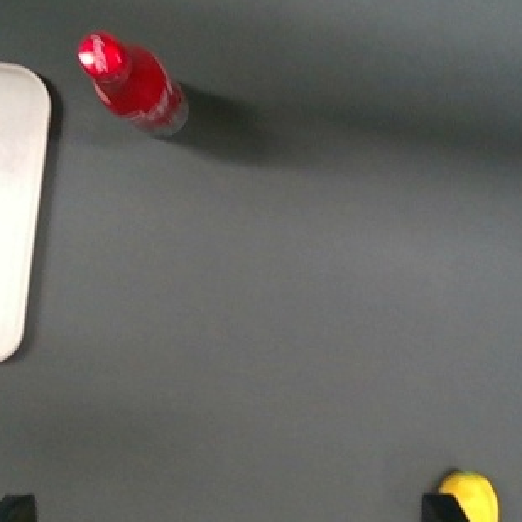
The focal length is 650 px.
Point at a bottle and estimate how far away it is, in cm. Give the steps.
Location: (132, 83)
Opposite edges: (108, 108), (157, 59)
Size in the image = √((157 − 108)² + (108 − 59)²) = 69 px
True size ≈ 4.9 cm
Depth = focal length × true size / size in the image = 650 × 4.9 / 69 = 46.2 cm
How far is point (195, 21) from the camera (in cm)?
56.6
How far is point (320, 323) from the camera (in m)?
0.589
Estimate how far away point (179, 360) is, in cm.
59.4
